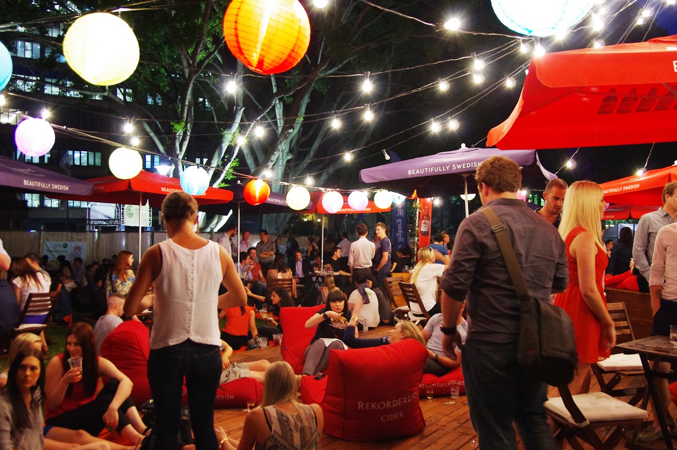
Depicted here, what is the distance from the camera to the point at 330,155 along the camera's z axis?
20904mm

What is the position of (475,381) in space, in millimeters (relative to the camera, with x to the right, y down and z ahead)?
(609, 702, 2512)

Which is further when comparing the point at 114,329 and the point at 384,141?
the point at 384,141

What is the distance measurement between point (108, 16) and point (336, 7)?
1230 centimetres

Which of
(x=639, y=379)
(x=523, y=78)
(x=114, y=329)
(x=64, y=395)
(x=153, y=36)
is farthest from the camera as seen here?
(x=523, y=78)

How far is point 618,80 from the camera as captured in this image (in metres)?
3.30

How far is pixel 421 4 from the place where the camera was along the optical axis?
17.6 meters

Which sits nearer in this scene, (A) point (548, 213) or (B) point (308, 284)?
(A) point (548, 213)

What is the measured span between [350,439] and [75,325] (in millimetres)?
2249

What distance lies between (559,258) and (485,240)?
45 cm

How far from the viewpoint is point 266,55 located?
4.44 metres

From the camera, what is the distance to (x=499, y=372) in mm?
2439

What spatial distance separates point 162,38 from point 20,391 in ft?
40.2

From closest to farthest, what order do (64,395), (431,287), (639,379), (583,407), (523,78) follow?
(583,407) < (64,395) < (639,379) < (431,287) < (523,78)

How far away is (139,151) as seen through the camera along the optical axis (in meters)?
8.59

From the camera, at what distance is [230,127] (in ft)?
52.5

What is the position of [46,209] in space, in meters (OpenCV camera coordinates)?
(-22.75, -1.25, 42.65)

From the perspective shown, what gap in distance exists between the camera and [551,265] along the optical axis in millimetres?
2597

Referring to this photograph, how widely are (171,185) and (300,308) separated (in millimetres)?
4469

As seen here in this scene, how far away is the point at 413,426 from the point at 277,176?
15.0 metres

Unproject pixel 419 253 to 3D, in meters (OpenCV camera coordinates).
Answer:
(1.26, 0.45, 8.76)

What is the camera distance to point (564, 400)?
309 centimetres

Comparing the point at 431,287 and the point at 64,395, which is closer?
the point at 64,395
